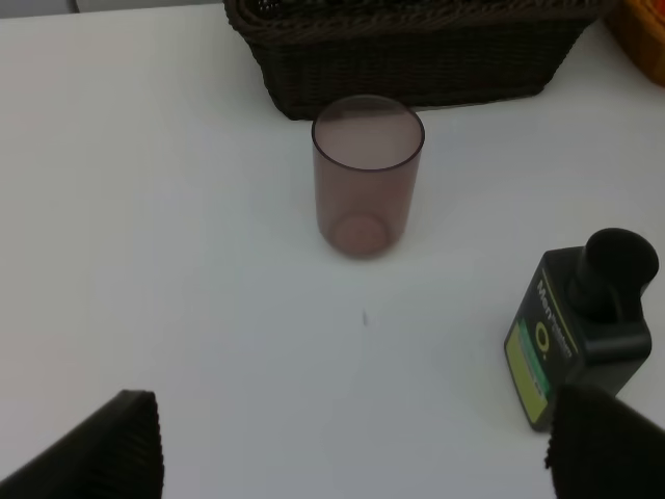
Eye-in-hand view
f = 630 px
Q1. Give the true size of the cup seen at 366,172 along its longest axis. (Unit: centimeters) Tell me briefly.
A1. 10.6 centimeters or so.

Q2. check: width of the cup seen at 366,172 < 10 centimeters?
A2. yep

Q3. Next: the dark basket seen at 416,53 or the cup seen at 366,172, which is closer to the camera? Tell me briefly.
A3. The cup is closer.

